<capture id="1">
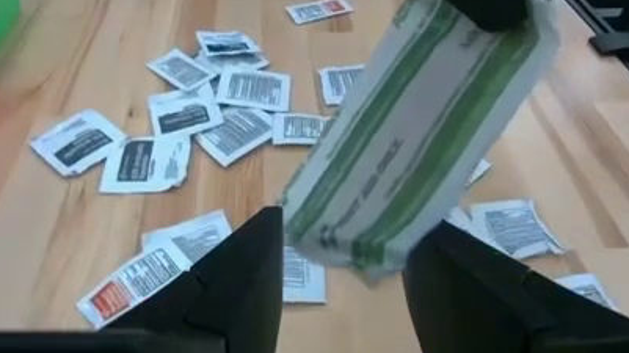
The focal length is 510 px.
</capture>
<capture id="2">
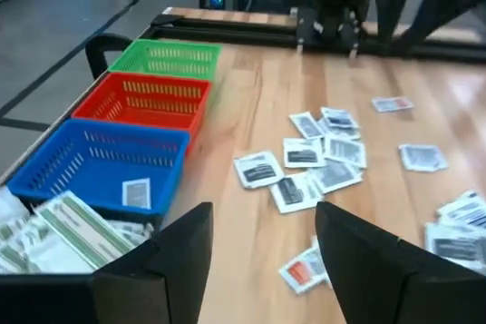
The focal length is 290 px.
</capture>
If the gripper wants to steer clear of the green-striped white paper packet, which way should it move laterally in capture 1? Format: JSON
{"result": "left"}
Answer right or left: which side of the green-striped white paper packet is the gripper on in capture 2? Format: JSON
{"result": "right"}
